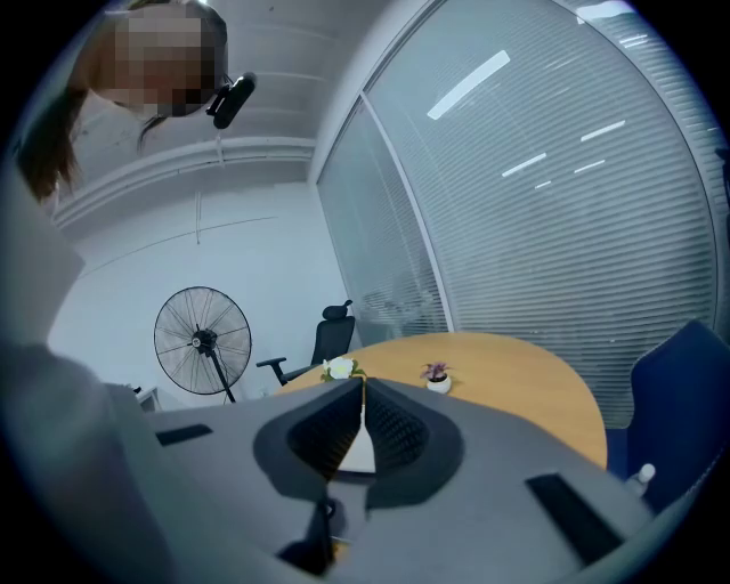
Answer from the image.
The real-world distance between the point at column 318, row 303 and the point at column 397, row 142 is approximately 1.51 metres.
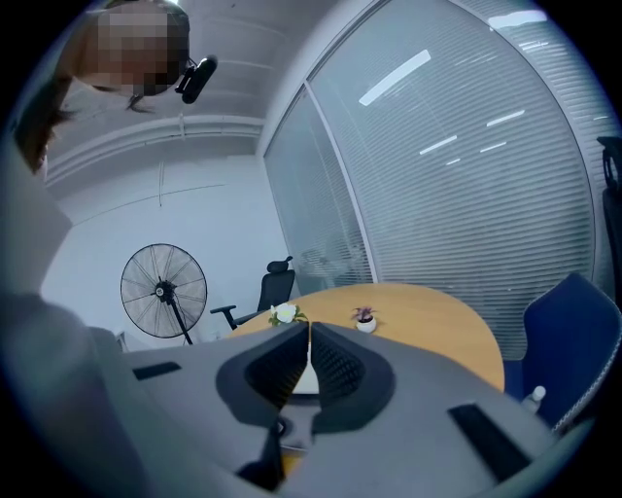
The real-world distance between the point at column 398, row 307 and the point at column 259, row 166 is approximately 2.22 metres.
